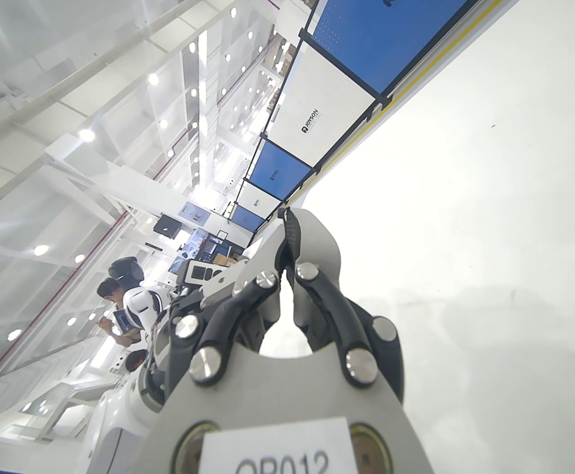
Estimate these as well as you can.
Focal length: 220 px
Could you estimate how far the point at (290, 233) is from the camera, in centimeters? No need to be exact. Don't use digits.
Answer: Eleven centimetres.
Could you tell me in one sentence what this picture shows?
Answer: A grey and black robot gripper with its fingertips nearly together points into a bright white indoor hall, with blue and white panels along one side and people off to the left.
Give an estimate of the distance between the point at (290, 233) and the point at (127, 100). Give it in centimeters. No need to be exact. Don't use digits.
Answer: Six hundred seven centimetres.
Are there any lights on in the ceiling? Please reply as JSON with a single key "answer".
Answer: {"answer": "yes"}
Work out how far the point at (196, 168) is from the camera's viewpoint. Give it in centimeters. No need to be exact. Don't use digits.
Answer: Six hundred twenty-four centimetres.
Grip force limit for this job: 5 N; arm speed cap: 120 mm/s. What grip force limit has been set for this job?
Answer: The grip force limit is set to 5 N.
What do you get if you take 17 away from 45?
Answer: It's 28.
